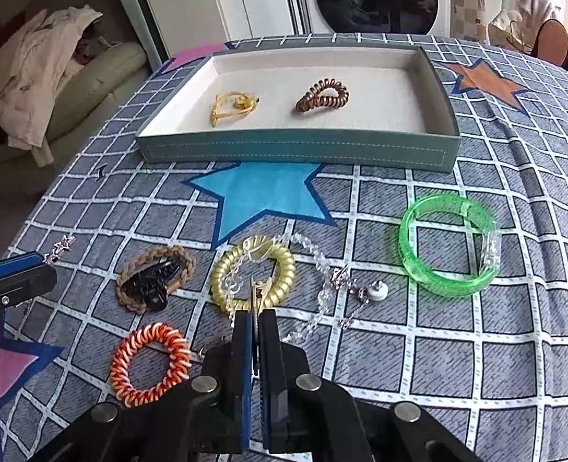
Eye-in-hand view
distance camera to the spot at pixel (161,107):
31.0 centimetres
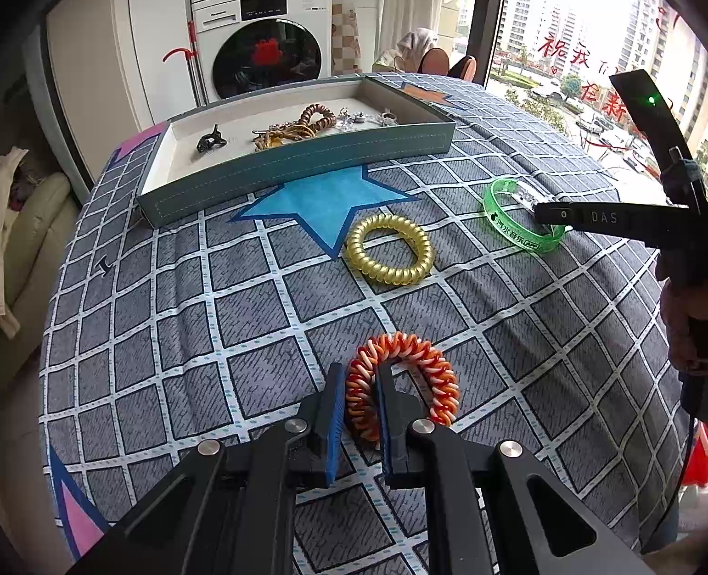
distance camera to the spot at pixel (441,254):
17.2 centimetres
